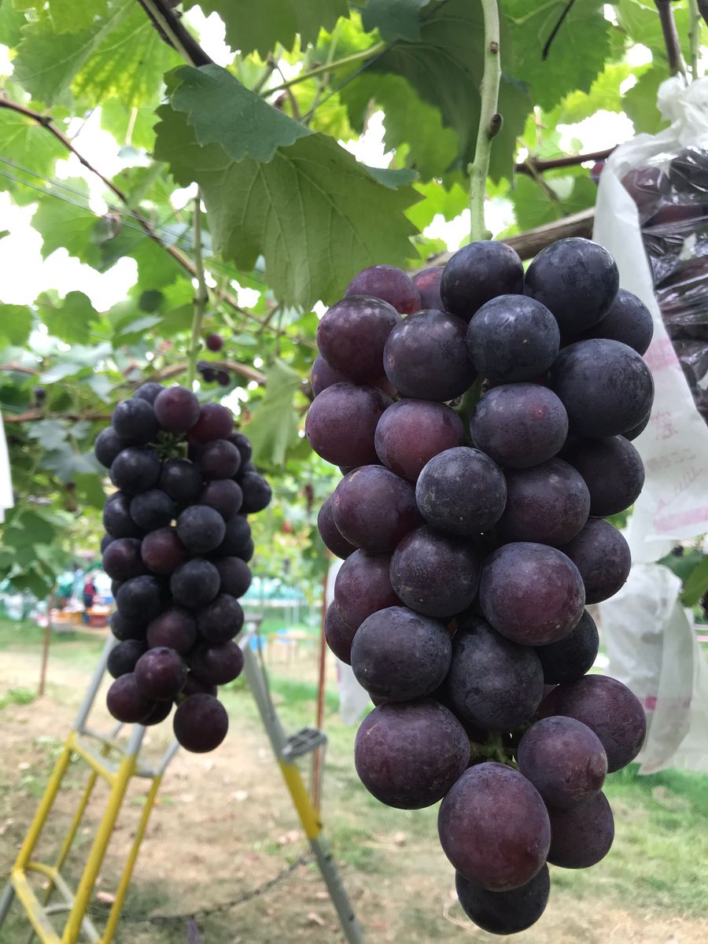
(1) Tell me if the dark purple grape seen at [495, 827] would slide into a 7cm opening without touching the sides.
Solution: yes
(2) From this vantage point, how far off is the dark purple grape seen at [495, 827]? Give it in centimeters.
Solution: 22.2cm
